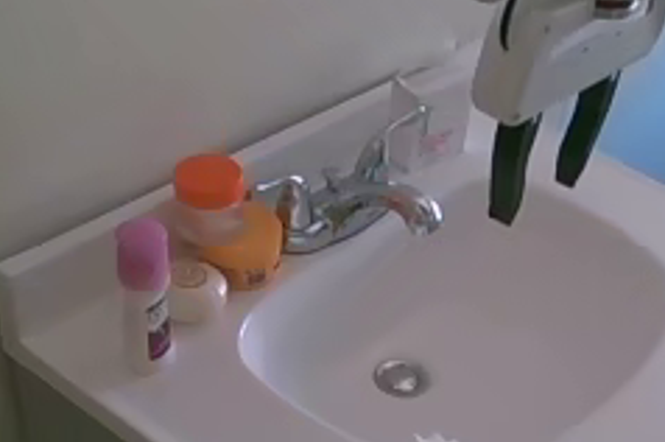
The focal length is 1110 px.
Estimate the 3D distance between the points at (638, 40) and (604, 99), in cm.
4.8
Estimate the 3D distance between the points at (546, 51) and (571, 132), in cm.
15.6
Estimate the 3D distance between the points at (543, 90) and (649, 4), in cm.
13.6
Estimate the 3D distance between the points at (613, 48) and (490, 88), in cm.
12.3
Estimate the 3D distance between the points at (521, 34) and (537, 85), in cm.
4.0
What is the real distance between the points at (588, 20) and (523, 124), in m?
0.077
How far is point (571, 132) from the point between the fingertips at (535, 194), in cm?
5.5
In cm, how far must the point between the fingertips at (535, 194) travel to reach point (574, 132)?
5.6
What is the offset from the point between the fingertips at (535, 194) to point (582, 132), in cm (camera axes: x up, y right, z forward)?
4.6, 3.6, -0.1
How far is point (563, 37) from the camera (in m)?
0.699
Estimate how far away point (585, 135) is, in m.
0.830
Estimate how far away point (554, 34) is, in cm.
68.2
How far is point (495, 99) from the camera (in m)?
0.692
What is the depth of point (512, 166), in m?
0.763
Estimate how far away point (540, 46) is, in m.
0.673
